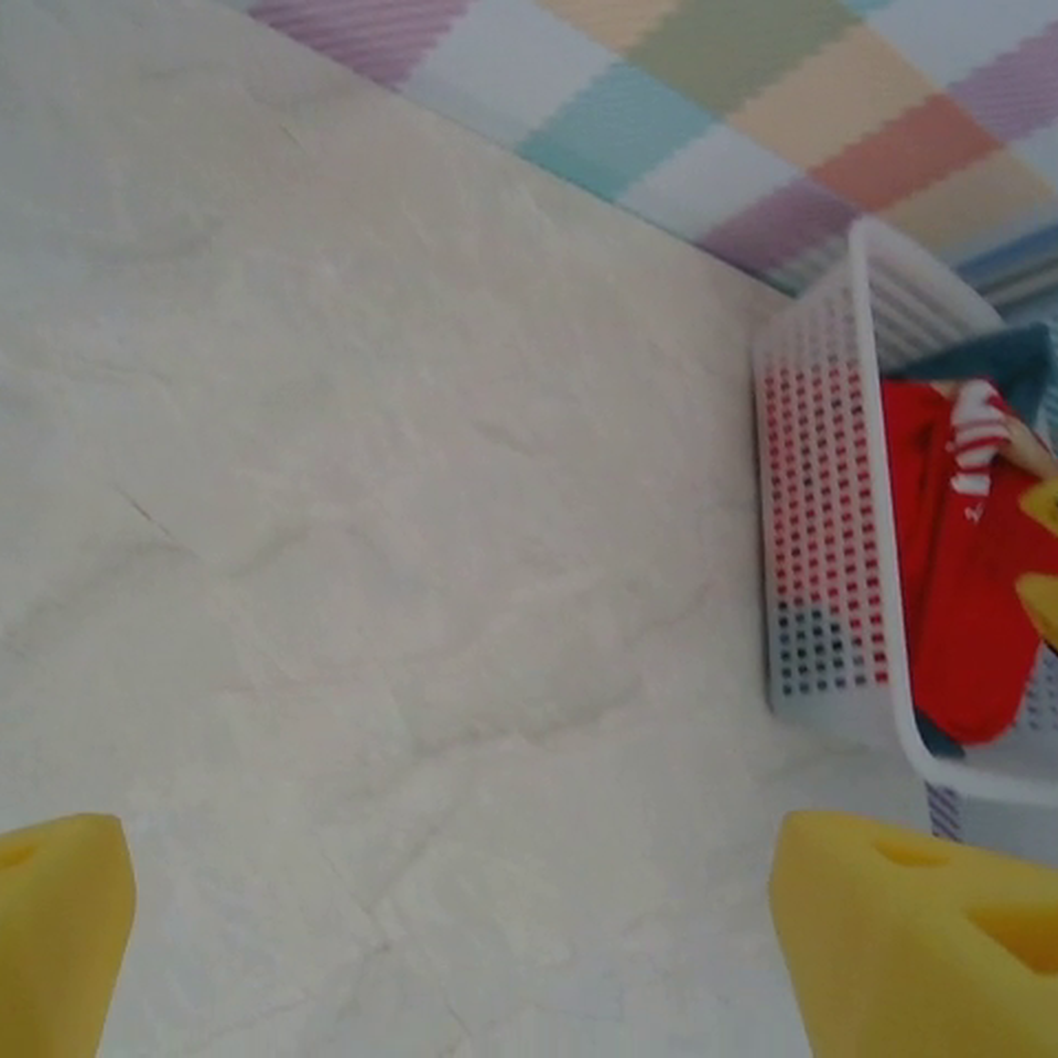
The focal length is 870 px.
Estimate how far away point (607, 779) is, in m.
0.447
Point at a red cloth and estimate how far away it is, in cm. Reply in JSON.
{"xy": [968, 541], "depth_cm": 53.5}
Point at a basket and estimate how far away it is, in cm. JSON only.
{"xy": [889, 307], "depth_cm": 61.5}
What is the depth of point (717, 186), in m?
0.567
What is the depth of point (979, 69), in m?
0.480
